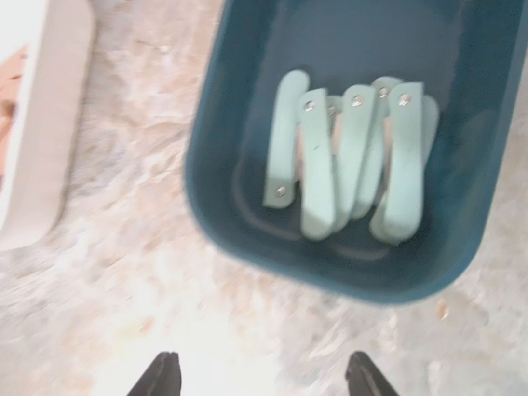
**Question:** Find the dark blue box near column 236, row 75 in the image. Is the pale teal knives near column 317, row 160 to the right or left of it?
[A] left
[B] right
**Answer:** [B] right

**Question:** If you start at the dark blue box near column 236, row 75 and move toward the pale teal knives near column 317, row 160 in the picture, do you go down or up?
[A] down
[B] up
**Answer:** [A] down

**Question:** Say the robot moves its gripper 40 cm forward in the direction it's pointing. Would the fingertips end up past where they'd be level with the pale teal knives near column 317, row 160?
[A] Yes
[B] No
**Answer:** [A] Yes

